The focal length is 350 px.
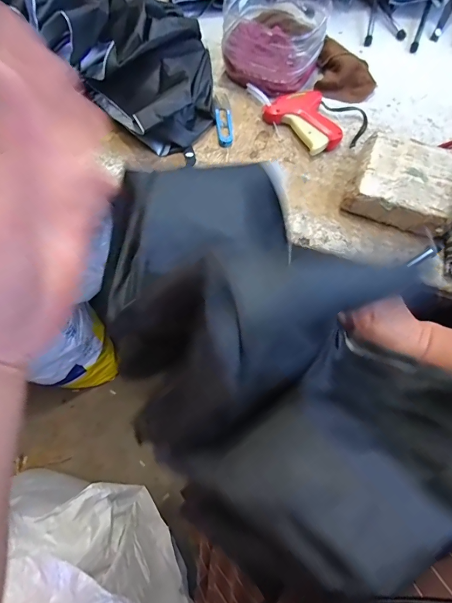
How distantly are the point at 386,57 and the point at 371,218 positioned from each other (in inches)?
15.12

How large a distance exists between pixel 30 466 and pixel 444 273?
4.131ft

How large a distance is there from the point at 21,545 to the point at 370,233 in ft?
2.702

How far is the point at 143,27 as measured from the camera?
1.644 feet

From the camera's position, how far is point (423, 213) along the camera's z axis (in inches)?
17.81

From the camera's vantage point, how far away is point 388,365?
26.2 centimetres

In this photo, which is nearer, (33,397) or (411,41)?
(411,41)

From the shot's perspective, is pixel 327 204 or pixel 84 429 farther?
pixel 84 429

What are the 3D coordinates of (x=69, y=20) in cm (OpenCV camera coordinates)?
(-20.2, -36.3, 44.6)

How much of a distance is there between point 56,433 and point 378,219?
1.163m

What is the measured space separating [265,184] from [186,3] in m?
0.616

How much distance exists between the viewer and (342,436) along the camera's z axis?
188 millimetres

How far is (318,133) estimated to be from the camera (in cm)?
53.3

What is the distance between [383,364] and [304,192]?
32.8 centimetres

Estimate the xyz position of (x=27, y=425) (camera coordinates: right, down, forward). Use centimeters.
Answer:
(-64.7, 40.3, 112.4)

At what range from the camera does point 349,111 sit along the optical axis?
58.0cm

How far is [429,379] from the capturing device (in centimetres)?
23.0

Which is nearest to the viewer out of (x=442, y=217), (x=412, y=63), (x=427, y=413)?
(x=427, y=413)

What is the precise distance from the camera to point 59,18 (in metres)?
0.460

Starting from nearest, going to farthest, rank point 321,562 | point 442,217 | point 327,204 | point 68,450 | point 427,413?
point 321,562, point 427,413, point 442,217, point 327,204, point 68,450

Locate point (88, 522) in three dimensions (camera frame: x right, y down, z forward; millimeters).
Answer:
(-270, 433, 676)

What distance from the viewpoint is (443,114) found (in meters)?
0.587

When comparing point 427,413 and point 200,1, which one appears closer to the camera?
point 427,413
